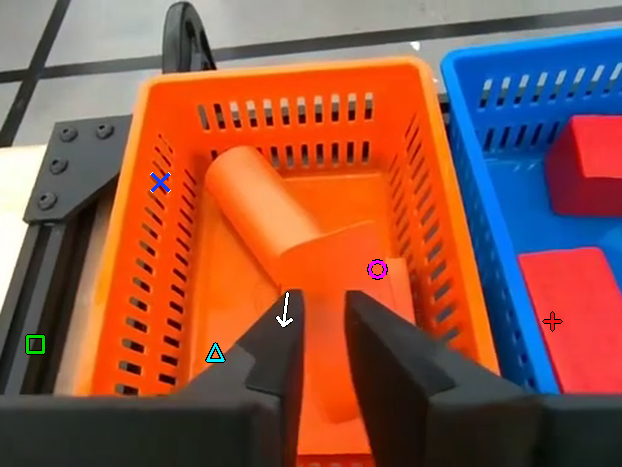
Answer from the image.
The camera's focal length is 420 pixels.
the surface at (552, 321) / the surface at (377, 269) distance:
7 centimeters.
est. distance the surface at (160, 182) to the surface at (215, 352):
7 centimeters.
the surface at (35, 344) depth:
17 centimeters.
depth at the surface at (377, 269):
11 centimeters.
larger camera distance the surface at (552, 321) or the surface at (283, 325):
The surface at (552, 321).
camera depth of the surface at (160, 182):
16 centimeters.
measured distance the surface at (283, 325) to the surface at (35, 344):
14 centimeters.
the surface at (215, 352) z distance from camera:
17 centimeters.
